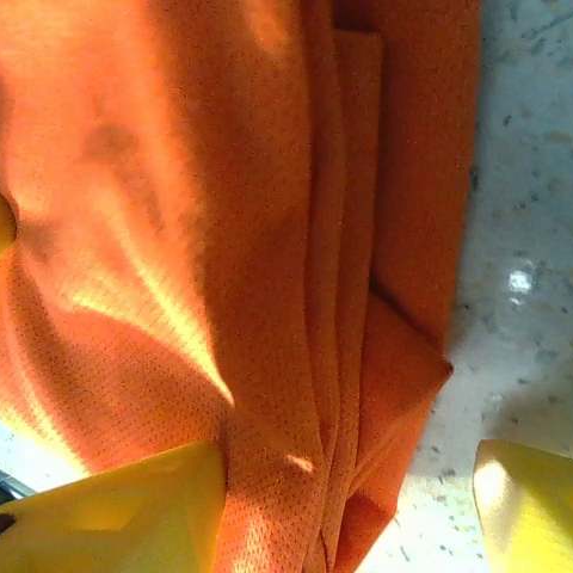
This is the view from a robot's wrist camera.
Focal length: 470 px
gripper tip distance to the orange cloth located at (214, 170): 6.1 centimeters
